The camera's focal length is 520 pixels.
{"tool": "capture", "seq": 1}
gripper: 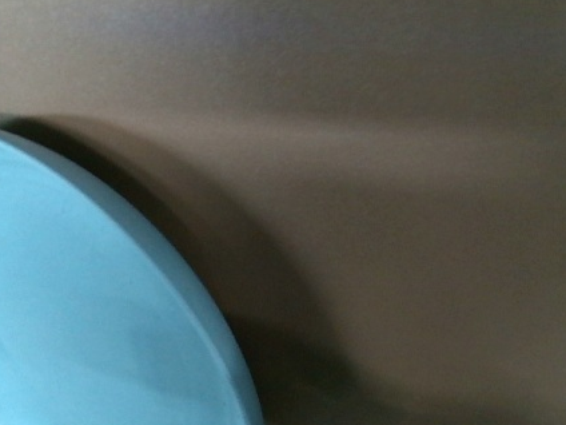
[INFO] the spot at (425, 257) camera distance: 13 centimeters.
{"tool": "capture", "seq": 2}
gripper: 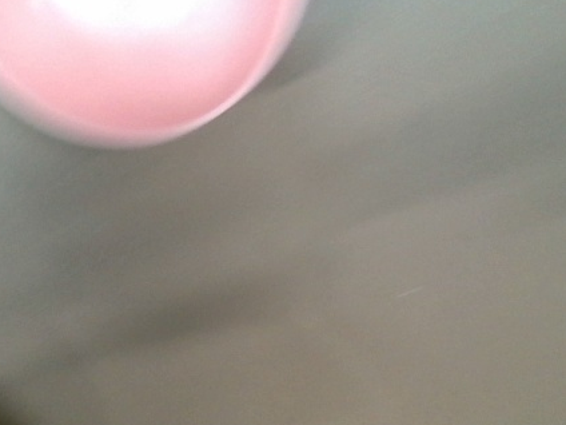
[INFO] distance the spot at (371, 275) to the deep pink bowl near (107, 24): 18 centimeters.
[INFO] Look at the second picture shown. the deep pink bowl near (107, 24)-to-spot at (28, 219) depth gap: 4 centimeters.
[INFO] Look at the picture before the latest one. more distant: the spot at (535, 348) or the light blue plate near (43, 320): The light blue plate near (43, 320).
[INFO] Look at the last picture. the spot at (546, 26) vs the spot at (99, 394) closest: The spot at (546, 26).
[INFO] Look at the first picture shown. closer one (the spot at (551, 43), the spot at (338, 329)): The spot at (551, 43).
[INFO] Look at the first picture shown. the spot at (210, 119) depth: 14 centimeters.
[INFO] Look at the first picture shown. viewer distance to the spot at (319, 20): 12 centimeters.
